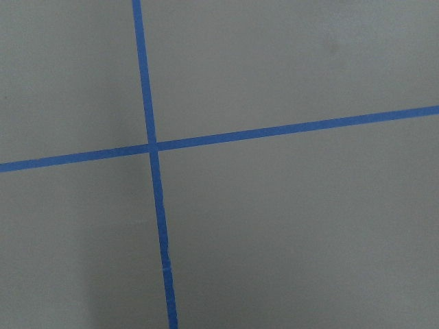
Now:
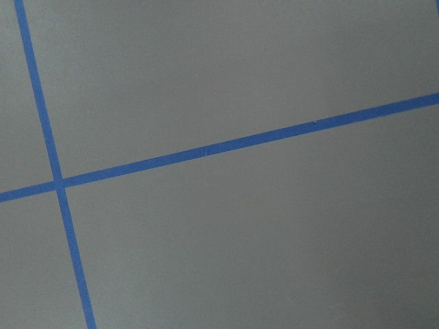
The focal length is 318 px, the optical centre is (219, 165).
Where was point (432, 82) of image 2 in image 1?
[138, 136]
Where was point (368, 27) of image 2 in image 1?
[92, 88]
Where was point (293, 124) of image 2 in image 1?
[26, 159]
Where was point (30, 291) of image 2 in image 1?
out of view
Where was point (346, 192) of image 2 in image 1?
[62, 221]
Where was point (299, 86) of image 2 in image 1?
[34, 128]
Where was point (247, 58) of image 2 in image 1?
out of view
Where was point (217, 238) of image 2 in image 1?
out of view
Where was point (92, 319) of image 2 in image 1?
out of view
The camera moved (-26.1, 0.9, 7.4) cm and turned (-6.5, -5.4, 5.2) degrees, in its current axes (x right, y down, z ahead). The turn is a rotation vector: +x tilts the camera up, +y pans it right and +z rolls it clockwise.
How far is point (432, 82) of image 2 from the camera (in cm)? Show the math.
In image 1: (138, 136)
Lens distortion: small
Without the rotation = (138, 136) rotated by (6.5, 5.4, -5.2) degrees = (164, 106)
Disparity in x = 164 - 432 = -268 px
Pixels from centre = 164 - 219 = -55 px
Depth = (focal length * move right - pixels from centre * move ahead) / disparity = (318 * (-26.1) - (-55) * 7.4) / (-268) = (-8299.8 - (-407)) / (-268) = -7892.8 / (-268) = 29.5 cm
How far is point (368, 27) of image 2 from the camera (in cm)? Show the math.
In image 1: (92, 88)
Lens distortion: small
Without the rotation = (92, 88) rotated by (6.5, 5.4, -5.2) degrees = (114, 63)
Disparity in x = 114 - 368 = -254 px
Pixels from centre = 114 - 219 = -105 px
Depth = (focal length * move right - pixels from centre * move ahead) / disparity = (318 * (-26.1) - (-105) * 7.4) / (-254) = (-8299.8 - (-777)) / (-254) = -7522.8 / (-254) = 29.6 cm
